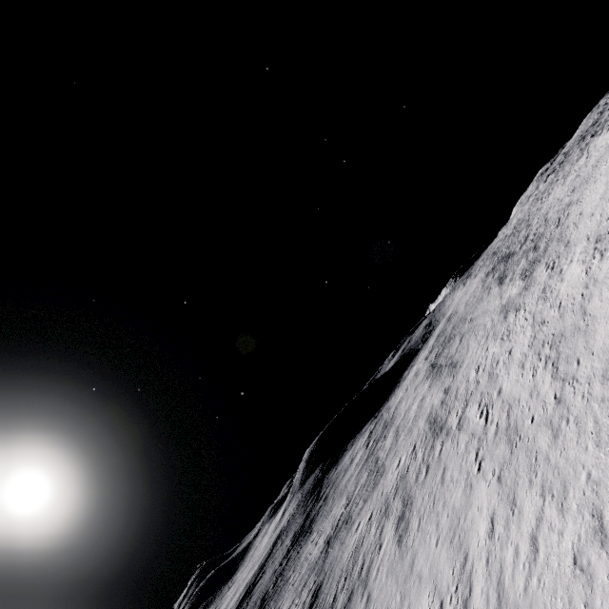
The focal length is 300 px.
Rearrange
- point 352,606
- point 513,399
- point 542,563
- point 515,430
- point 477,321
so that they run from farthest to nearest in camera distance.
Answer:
1. point 477,321
2. point 352,606
3. point 513,399
4. point 515,430
5. point 542,563

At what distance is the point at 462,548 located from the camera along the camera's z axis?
13.7 m

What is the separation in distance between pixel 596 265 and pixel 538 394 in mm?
6819

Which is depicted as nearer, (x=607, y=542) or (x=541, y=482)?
(x=607, y=542)

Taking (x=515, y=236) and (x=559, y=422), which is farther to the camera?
(x=515, y=236)

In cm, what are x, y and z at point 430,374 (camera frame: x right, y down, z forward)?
(1694, 940, 4091)

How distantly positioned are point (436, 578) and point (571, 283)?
16370mm

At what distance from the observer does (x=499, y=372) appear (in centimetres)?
1962

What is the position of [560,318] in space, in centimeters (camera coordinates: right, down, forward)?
(1288, 69, 1530)

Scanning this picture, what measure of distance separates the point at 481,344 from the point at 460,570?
60.9 feet

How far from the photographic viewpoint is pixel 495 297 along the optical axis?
32.8 metres

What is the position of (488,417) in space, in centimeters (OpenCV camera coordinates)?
(1072, 657, 1773)

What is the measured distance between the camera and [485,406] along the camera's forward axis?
1892cm

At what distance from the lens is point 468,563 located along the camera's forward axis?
41.8 ft

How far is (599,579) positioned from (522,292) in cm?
2132

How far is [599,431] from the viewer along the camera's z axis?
9.12m

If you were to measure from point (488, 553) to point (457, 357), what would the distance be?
23.6m

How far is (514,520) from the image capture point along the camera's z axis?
11195mm

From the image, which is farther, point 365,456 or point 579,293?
point 365,456

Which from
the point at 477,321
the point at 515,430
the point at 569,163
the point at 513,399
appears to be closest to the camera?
the point at 515,430

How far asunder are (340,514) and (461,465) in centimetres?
2897

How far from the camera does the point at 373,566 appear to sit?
22734mm

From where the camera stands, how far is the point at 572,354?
1262cm
